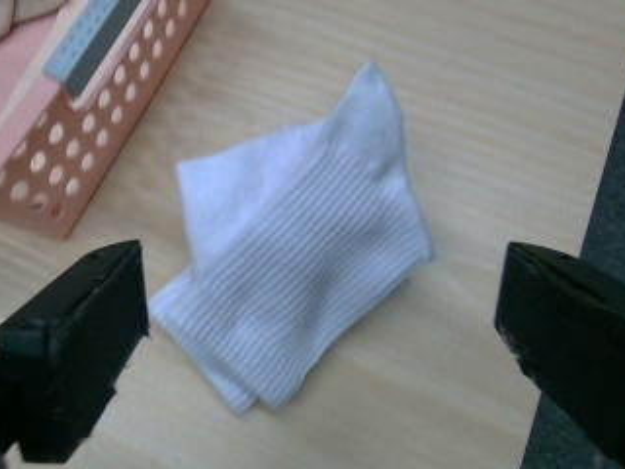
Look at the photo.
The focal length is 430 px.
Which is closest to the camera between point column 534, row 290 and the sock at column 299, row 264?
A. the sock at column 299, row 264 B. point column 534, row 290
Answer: B.
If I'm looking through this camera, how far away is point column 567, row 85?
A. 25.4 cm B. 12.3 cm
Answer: A.
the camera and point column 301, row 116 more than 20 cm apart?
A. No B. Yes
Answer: B.
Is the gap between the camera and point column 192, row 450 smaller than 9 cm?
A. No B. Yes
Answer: A.
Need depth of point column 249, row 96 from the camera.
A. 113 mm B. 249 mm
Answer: B.
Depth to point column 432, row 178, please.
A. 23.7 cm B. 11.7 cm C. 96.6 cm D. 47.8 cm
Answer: A.
